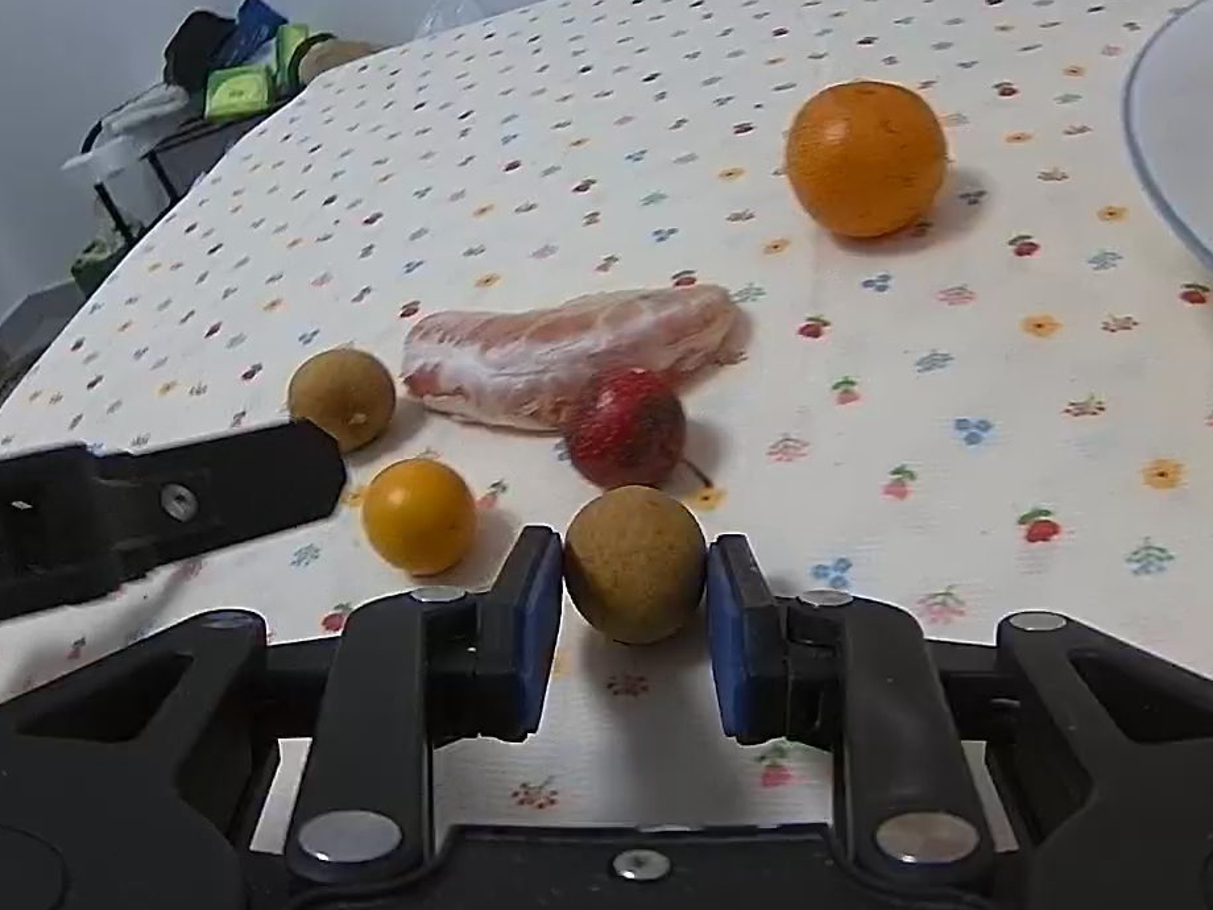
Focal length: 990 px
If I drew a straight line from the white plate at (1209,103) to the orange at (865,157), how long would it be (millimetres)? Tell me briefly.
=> That's roughly 86 mm.
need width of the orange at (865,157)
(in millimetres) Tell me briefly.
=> Just about 40 mm.
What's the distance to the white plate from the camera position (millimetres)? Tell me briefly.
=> The white plate sits about 201 mm away.
